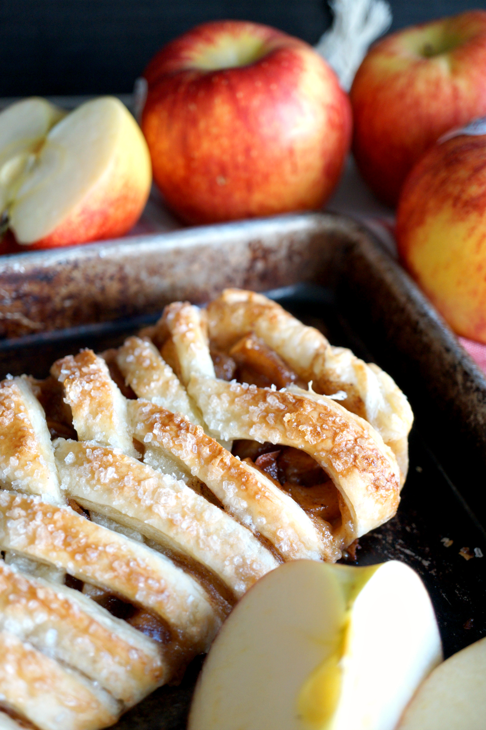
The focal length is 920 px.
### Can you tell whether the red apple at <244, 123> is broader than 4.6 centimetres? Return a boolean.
true

